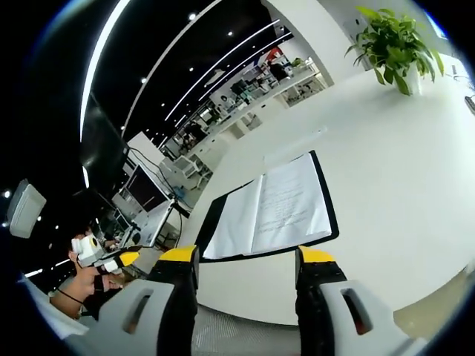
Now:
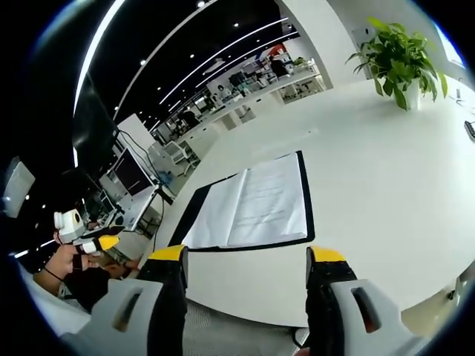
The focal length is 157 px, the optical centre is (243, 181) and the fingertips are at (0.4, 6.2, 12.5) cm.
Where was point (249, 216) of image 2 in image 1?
[270, 221]
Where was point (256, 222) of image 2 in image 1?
[279, 226]
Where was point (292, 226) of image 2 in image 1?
[315, 226]
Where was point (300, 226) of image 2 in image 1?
[323, 225]
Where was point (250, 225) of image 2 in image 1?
[273, 230]
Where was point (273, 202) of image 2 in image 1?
[294, 204]
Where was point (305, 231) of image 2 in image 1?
[329, 228]
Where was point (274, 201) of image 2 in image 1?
[294, 203]
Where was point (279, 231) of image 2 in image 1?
[303, 232]
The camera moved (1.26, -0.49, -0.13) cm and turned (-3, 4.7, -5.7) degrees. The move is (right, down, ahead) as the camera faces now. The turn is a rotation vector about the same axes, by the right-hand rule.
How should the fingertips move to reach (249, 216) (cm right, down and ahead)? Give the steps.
In image 1: (270, 221)
Lens distortion: small
Corrected for the turn = (270, 221) rotated by (3, -4.7, 5.7) degrees = (253, 214)
Disparity in x = 253 - 249 = 4 px, too small to triangulate
Depth by eye ≈ 37.8 cm
Right of the camera ≈ 1.3 cm
Down from the camera ≈ 8.8 cm
From the fingertips = (right, down, depth) - fingertips = (1.3, 8.8, 37.8) - (0.4, 6.2, 12.5) = (0.9, 2.6, 25.3) cm
Between the fingers? no
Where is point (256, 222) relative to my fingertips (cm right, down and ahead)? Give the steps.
In image 1: (279, 226)
Lens distortion: small
Corrected for the turn = (279, 226) rotated by (3, -4.7, 5.7) degrees = (261, 219)
Disparity in x = 261 - 256 = 5 px, too small to triangulate
Depth by eye ≈ 34.9 cm
Right of the camera ≈ 2.9 cm
Down from the camera ≈ 9.6 cm
From the fingertips = (right, down, depth) - fingertips = (2.9, 9.6, 34.9) - (0.4, 6.2, 12.5) = (2.5, 3.4, 22.4) cm
Between the fingers? no
